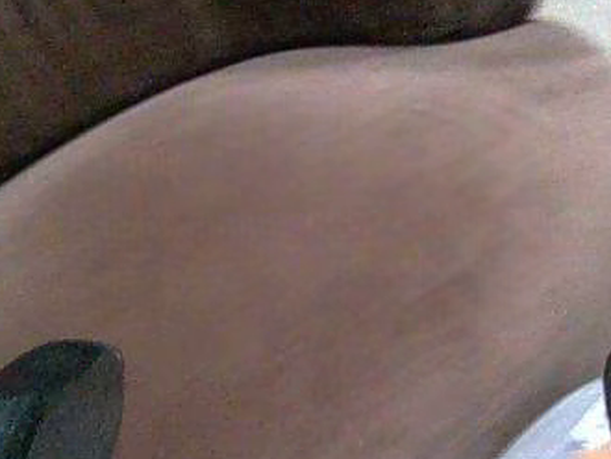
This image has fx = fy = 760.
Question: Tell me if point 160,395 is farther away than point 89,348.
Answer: Yes.

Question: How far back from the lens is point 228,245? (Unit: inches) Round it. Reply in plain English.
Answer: About 20 in from the camera.

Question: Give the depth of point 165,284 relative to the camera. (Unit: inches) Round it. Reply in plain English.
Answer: I'd say 19 in.

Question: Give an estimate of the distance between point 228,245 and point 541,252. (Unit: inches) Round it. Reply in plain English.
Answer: Approximately 8 in.

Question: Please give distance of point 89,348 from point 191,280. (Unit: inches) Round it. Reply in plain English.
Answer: Around 16 in.

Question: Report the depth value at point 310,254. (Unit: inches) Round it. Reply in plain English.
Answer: Approximately 19 in.

